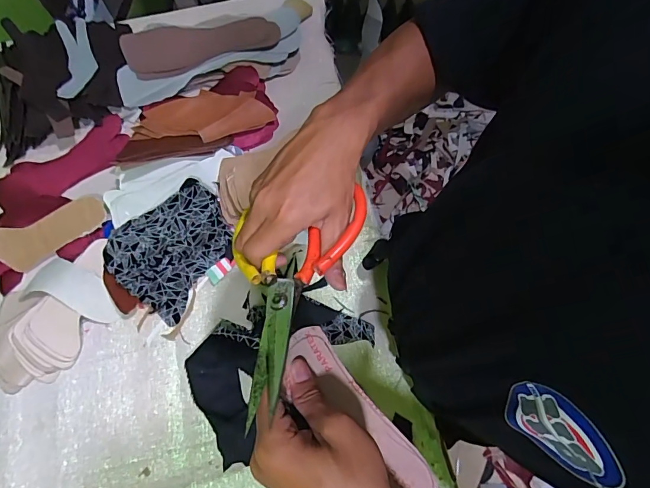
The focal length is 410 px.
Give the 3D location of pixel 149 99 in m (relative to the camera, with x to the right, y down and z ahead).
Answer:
(-0.287, -0.236, 0.673)

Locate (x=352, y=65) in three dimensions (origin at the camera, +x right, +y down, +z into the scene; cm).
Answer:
(8.3, -54.5, 125.4)

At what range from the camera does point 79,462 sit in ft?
1.741

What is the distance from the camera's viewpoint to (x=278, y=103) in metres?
0.692

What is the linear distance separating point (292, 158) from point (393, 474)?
0.251 metres

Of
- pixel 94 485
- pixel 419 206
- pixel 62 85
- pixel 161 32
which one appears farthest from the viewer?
pixel 419 206

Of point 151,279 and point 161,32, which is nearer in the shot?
point 151,279

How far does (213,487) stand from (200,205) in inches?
14.52

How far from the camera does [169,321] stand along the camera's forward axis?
0.586 m

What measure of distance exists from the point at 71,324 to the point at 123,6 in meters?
1.267

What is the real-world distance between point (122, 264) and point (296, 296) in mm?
368

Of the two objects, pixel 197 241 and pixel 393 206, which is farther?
pixel 393 206

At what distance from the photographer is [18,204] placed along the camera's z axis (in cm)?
63.6

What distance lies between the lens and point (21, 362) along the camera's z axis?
55.7 centimetres

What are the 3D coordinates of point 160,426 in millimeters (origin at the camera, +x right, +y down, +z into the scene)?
(-220, 243, 549)

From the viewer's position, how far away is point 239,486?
20.50 inches

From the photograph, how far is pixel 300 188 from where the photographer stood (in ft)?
1.024

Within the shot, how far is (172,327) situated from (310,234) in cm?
35.1

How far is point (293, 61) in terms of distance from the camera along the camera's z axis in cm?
70.1

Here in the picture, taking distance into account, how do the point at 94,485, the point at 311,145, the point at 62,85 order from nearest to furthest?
the point at 311,145 < the point at 94,485 < the point at 62,85

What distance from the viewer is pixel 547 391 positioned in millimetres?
243

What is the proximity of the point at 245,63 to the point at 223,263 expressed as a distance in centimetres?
34.1

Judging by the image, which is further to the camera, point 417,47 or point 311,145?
point 417,47
